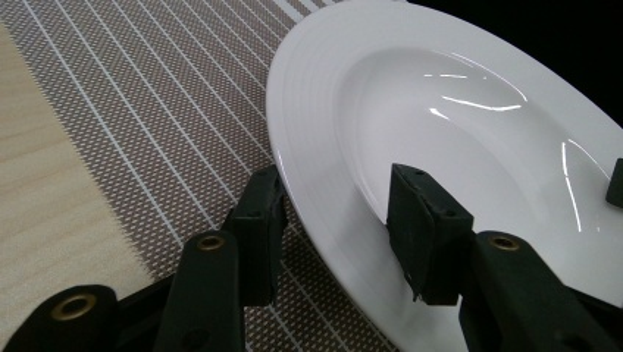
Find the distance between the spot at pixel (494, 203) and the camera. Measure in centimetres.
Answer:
approx. 17.0 centimetres
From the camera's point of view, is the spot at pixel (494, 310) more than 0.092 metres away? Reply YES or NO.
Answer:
NO
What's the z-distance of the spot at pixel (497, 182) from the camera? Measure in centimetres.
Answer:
approx. 17.8 centimetres
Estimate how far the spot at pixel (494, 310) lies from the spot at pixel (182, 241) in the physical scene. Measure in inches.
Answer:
approx. 3.8 inches
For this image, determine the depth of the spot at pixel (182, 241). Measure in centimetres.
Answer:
approx. 11.3 centimetres
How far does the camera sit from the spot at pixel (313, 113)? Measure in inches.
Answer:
approx. 4.3 inches
